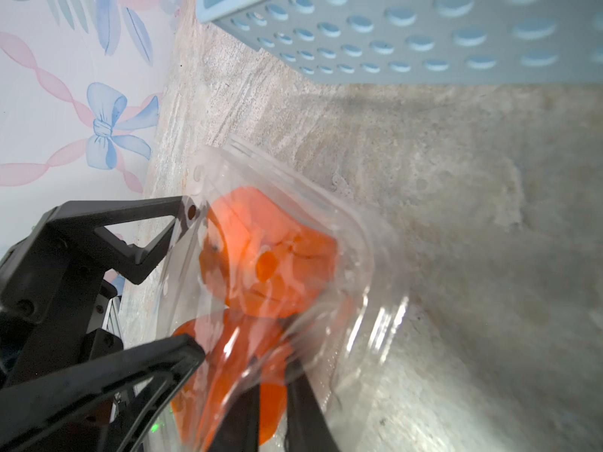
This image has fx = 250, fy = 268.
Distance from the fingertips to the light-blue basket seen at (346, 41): 11.9 centimetres.
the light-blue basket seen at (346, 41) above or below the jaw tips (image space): Above.
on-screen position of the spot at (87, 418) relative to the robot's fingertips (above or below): Below.
